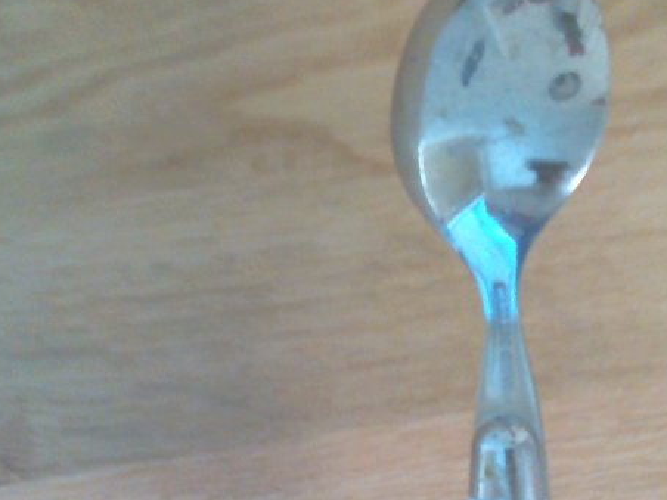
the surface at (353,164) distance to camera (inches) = 8
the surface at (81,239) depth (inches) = 8
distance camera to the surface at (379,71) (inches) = 8
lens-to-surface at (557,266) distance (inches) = 8
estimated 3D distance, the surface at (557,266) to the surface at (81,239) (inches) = 4
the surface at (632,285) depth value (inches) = 8
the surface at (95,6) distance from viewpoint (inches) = 8
